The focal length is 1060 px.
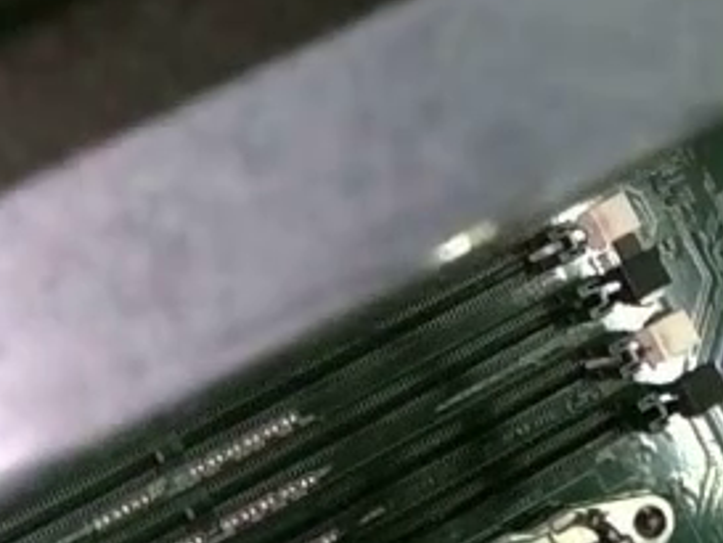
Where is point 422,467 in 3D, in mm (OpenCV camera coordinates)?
(10, 32, 173)

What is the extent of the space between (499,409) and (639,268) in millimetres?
33

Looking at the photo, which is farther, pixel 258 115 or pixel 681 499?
pixel 681 499

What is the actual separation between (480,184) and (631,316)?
0.150 meters

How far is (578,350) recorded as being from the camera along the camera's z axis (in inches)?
6.94

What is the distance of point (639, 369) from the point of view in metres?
0.171

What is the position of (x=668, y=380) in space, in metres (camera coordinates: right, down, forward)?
(0.050, 0.018, 0.170)

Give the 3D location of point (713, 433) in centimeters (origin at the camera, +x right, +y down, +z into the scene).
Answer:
(6.1, 2.8, 18.2)

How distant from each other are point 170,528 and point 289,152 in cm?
15.1

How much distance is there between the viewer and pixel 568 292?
0.175 m

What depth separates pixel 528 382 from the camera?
176 mm

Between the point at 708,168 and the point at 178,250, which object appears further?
the point at 708,168

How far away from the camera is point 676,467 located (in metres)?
0.180

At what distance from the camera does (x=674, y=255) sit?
0.605 ft

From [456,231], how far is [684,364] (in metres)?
0.161

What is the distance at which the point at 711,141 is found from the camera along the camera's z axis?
0.614 feet

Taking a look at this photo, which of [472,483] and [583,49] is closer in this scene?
[583,49]

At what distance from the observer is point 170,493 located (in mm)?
169

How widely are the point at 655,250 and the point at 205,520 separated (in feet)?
0.275

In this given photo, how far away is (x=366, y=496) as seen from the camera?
17.2cm
